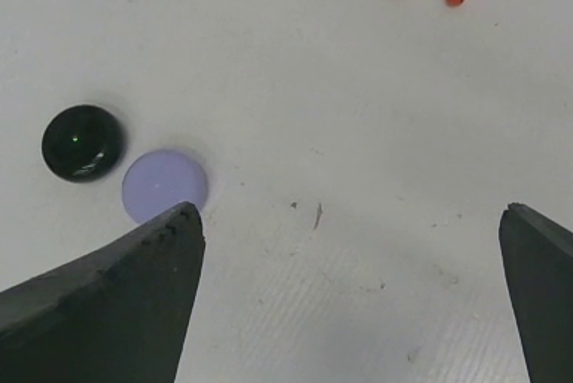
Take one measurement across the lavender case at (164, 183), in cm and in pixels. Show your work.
Physical size ≈ 4.9 cm
Edges: (123, 192), (206, 174)
Size in the image = sqrt((206 - 123)^2 + (192 - 174)^2) = 85 px
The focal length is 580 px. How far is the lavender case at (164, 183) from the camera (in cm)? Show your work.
Distance = focal length * physical size / size in the image = 580 * 4.9 / 85 = 33.4 cm
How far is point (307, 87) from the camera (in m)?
0.38
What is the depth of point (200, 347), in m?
0.33
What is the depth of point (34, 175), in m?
0.36
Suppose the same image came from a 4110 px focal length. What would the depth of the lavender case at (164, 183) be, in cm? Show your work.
Distance = focal length * physical size / size in the image = 4110 * 4.9 / 85 = 236.9 cm
